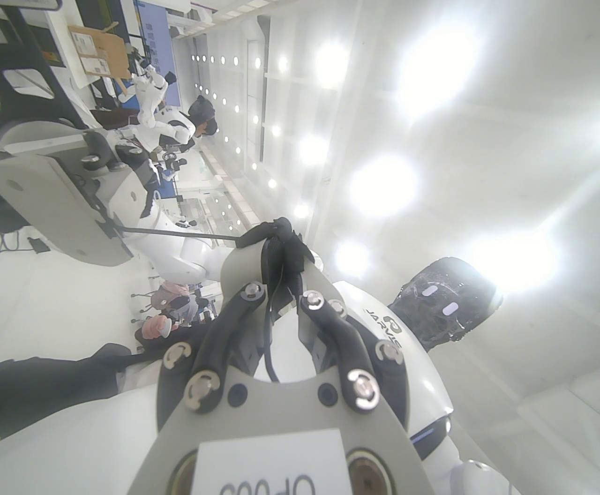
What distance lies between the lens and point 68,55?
1.216m

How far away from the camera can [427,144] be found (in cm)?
331.2

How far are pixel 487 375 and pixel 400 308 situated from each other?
15.361 ft

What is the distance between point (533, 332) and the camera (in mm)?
2951

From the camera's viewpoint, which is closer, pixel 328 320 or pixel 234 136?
pixel 328 320

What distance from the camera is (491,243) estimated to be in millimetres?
3027

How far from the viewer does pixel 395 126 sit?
3561 millimetres

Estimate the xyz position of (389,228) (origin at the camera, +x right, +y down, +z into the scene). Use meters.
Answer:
(1.926, -0.331, 3.976)

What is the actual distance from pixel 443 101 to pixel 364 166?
139.5 cm

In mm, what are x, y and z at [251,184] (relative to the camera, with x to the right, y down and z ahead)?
(-1264, -2052, 7018)

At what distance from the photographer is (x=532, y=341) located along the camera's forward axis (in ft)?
9.772

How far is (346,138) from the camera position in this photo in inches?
165.98

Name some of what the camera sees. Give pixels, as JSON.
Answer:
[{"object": "thin black plastic zip tie", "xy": [182, 234]}]

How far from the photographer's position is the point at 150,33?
4.365 metres

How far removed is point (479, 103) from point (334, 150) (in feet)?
7.450

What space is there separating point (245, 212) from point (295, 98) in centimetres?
366.6

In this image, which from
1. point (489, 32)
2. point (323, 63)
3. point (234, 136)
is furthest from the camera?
point (234, 136)

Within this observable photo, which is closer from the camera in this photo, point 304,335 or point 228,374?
point 228,374
